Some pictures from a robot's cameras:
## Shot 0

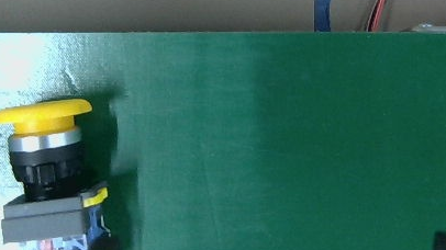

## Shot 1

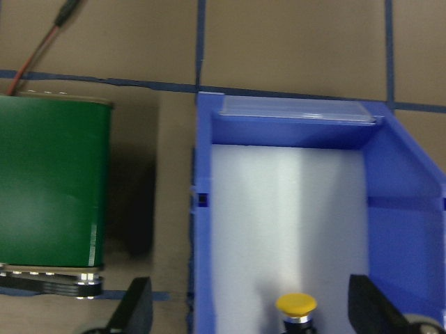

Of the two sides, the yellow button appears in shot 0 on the left.
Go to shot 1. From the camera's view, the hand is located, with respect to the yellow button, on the left.
